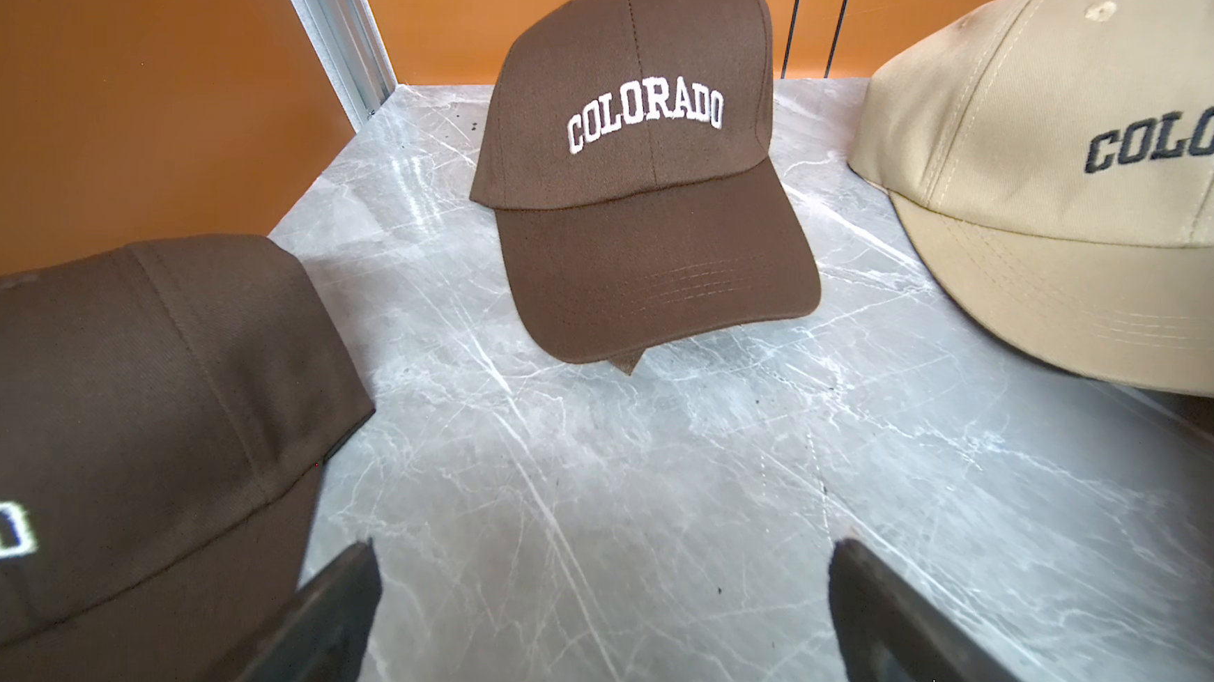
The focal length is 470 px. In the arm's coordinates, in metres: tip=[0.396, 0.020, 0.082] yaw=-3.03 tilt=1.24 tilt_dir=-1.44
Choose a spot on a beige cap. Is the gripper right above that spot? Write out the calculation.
Beige cap: at (1074, 142)
Going straight down, the gripper lands at: (621, 641)
Error right in the image ≈ 0.202 m
Error up in the image ≈ 0.157 m
Image right, in the arm's axes = (cos(yaw), sin(yaw)) = (cos(-3.03), sin(-3.03)) = (-0.994, -0.111)
Image up, in the arm's axes = (-sin(yaw), cos(yaw)) = (0.111, -0.994)
Move = error right × image right + error up × image up = 0.202 × (-0.994, -0.111) + 0.157 × (0.111, -0.994) = (-0.183, -0.178) m
Target = tip + move = (0.396, 0.020) + (-0.183, -0.178) = (0.213, -0.158) m
Distance to move = √((-0.183)² + (-0.178)²) = 0.255 m
Lined up (within 0.02 m)? 0.255 ≥ 0.02, so no
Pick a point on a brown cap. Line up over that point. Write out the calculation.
Brown cap: at (655, 246)
Going straight down, the gripper lands at: (621, 641)
Error right in the image ≈ 0.019 m
Error up in the image ≈ 0.133 m
Image right, in the arm's axes = (cos(yaw), sin(yaw)) = (cos(-3.03), sin(-3.03)) = (-0.994, -0.111)
Image up, in the arm's axes = (-sin(yaw), cos(yaw)) = (0.111, -0.994)
Move = error right × image right + error up × image up = 0.019 × (-0.994, -0.111) + 0.133 × (0.111, -0.994) = (-0.004, -0.134) m
Target = tip + move = (0.396, 0.020) + (-0.004, -0.134) = (0.392, -0.114) m
Distance to move = √((-0.004)² + (-0.134)²) = 0.134 m
Lined up before the move (within 0.02 m)? 0.134 ≥ 0.02, so no
